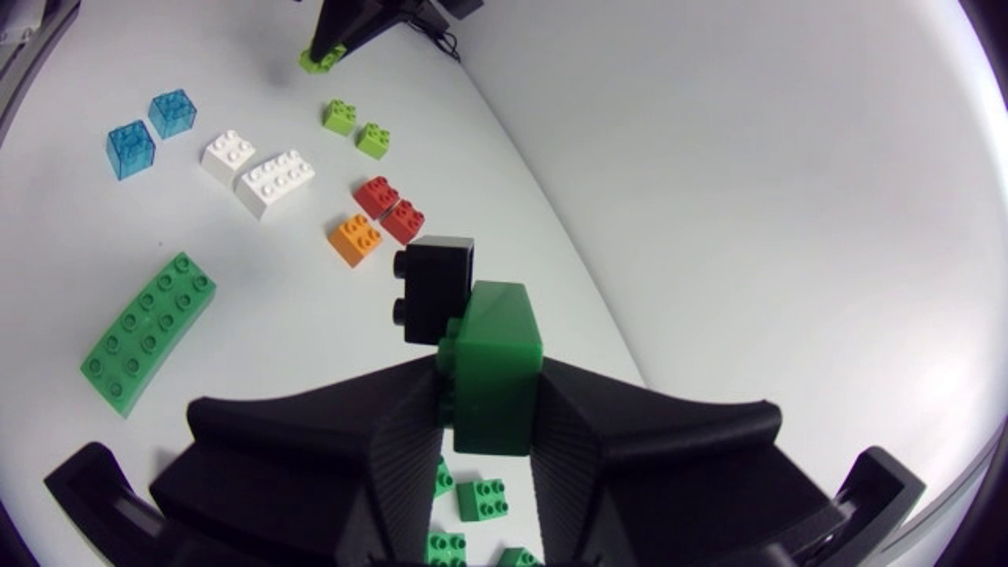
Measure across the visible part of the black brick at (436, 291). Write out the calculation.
Actual span: about 2.0 cm
Opposite edges: (405, 291), (470, 291)
Span in the image = 470 - 405 = 65 px
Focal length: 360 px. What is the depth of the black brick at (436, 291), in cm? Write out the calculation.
Depth = focal length * actual span / span in the image = 360 * 2.0 / 65 = 11.1 cm
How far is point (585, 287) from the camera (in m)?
0.66
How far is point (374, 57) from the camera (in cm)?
50.9
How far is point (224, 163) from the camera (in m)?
0.19
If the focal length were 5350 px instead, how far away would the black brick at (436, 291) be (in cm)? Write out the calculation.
Depth = focal length * actual span / span in the image = 5350 * 2.0 / 65 = 164.6 cm
